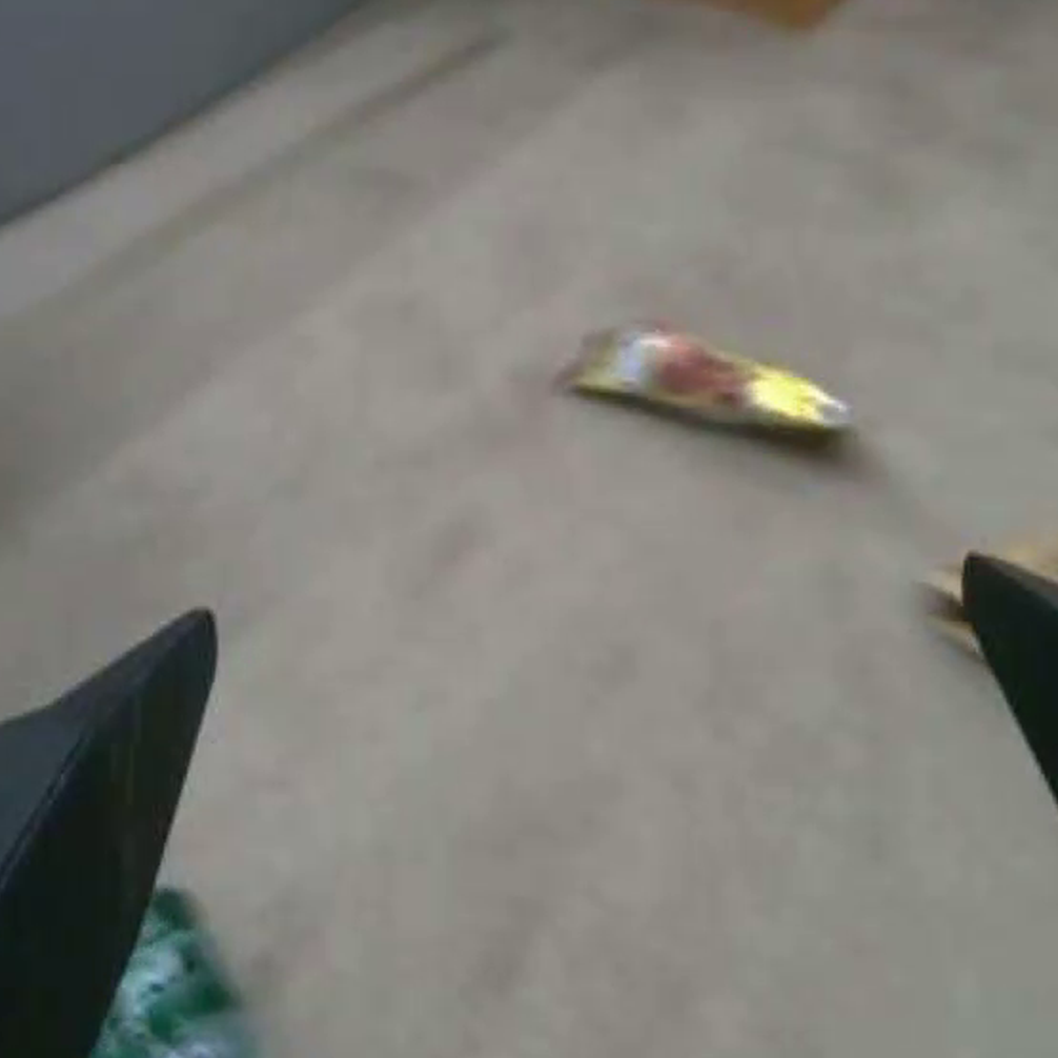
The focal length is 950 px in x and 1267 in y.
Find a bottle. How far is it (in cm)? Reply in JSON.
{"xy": [176, 1032], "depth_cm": 34.1}
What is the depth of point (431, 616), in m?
0.54
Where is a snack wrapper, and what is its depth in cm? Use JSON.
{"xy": [712, 382], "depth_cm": 64.1}
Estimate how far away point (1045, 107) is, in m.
0.94
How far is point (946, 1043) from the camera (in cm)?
38.4
